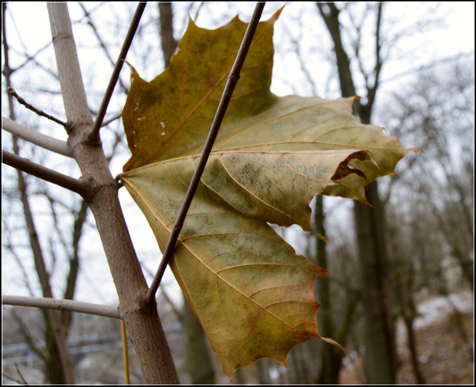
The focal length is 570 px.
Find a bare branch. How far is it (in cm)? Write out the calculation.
Location: (116, 71)
Opposite edges: (92, 139), (142, 2)
Size in the image = √((142 - 92)² + (139 - 2)²) = 146 px
Physical size ≈ 6.5 cm
Depth = focal length · physical size / size in the image = 570 · 6.5 / 146 = 25.4 cm
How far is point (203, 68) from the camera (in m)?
0.279
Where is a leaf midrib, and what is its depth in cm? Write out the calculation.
Location: (203, 263)
Opposite edges: (124, 182), (293, 328)
Size in the image = √((293 - 124)² + (328 - 182)²) = 223 px
Physical size ≈ 10.5 cm
Depth = focal length · physical size / size in the image = 570 · 10.5 / 223 = 26.8 cm
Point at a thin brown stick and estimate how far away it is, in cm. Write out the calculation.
Location: (62, 305)
Opposite edges: (1, 298), (118, 312)
Size in the image = √((118 - 1)² + (312 - 298)²) = 118 px
Physical size ≈ 5.2 cm
Depth = focal length · physical size / size in the image = 570 · 5.2 / 118 = 25.1 cm
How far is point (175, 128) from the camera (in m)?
0.283
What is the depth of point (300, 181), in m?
0.230
